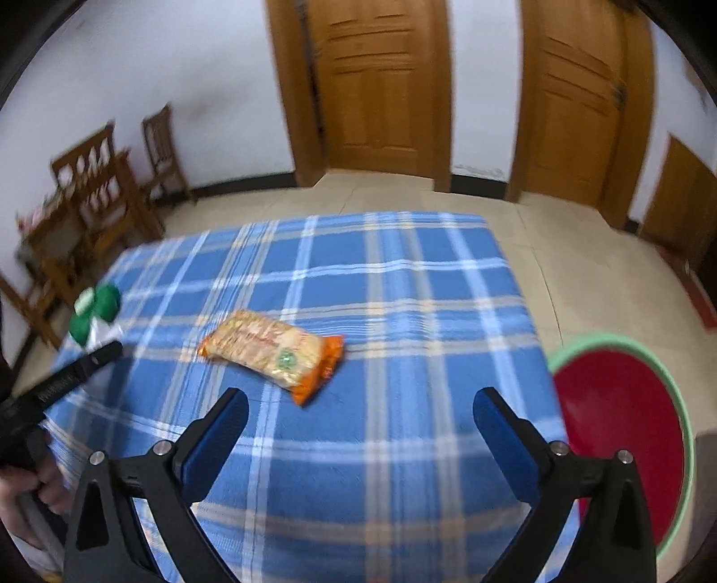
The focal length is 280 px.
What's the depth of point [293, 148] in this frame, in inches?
Roughly 59.0 inches.
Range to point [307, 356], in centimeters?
15.9 centimeters, roughly.
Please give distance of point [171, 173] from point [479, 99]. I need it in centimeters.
Straight line: 212.5 centimeters.
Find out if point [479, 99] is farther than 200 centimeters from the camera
no
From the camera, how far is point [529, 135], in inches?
Depth: 42.5 inches.
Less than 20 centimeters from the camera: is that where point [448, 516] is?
yes
